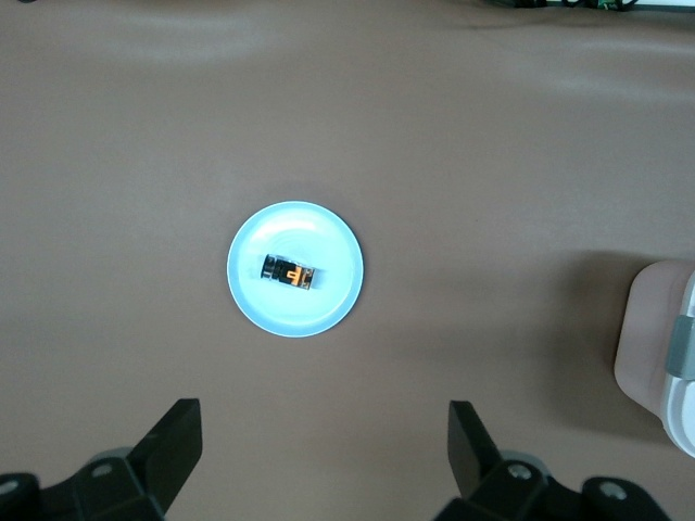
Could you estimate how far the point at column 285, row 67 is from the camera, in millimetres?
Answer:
580 mm
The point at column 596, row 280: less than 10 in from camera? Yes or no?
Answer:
no
